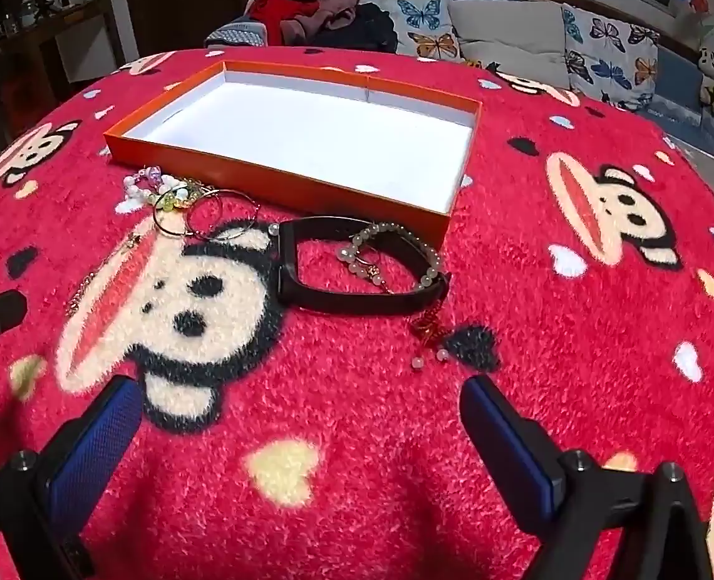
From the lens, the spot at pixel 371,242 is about 23.5 centimetres away.
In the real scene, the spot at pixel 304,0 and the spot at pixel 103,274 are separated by 156.4 centimetres, point to point.
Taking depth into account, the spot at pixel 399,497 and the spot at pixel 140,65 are 70.4 centimetres apart.
